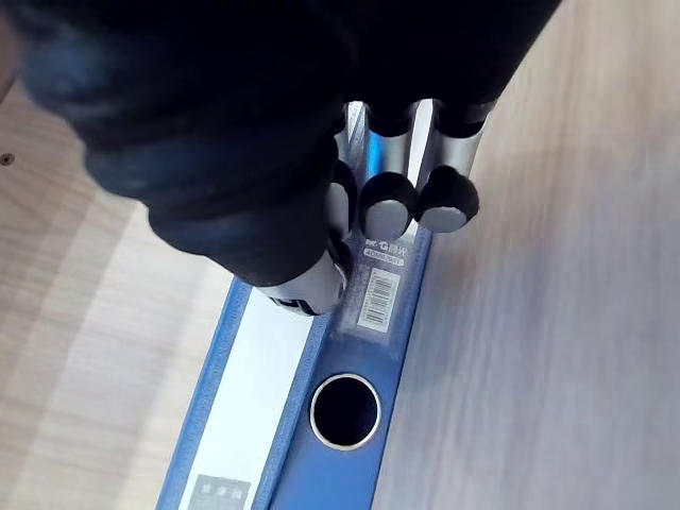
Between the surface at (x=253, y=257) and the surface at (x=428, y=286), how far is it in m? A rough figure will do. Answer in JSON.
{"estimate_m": 0.10}
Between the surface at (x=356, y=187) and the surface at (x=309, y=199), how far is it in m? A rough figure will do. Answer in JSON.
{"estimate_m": 0.05}
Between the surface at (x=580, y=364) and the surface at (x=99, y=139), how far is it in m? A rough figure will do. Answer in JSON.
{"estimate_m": 0.13}
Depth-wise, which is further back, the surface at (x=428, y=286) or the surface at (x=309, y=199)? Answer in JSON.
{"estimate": "surface at (x=428, y=286)"}
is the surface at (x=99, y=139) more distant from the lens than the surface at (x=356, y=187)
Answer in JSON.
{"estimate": false}
